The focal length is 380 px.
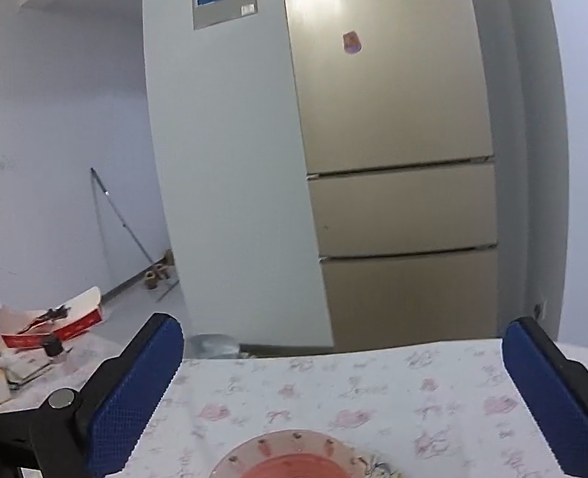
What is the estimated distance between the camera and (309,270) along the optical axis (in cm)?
177.5

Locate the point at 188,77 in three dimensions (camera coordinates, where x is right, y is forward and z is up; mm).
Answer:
(-524, 1657, 755)

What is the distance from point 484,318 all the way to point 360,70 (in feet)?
2.68

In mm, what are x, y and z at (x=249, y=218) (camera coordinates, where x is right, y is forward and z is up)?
(-209, 1782, 94)

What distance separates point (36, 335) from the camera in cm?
60.7

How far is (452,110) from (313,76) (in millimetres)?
391

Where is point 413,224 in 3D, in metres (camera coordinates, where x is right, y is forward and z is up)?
(0.330, 1.020, 0.039)

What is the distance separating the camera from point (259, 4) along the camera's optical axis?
145.2 cm

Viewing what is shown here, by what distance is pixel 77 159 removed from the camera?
2713mm

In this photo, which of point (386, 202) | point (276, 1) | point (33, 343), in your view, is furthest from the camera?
point (276, 1)

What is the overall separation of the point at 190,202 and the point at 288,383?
1443 mm

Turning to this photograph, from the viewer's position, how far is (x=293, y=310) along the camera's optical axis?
1872 millimetres

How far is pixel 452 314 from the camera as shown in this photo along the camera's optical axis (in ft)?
3.49

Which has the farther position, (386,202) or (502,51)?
(502,51)

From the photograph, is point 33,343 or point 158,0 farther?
point 158,0

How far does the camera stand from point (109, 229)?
3068 mm

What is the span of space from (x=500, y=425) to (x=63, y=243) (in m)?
3.04

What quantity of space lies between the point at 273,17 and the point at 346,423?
61.74 inches

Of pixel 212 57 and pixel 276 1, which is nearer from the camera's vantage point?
pixel 276 1

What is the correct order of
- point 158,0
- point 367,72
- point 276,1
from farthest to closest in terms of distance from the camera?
point 158,0, point 276,1, point 367,72

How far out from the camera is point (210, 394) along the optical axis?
55.5 cm

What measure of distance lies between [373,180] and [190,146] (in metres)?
1.07

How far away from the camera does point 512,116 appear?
4.259ft
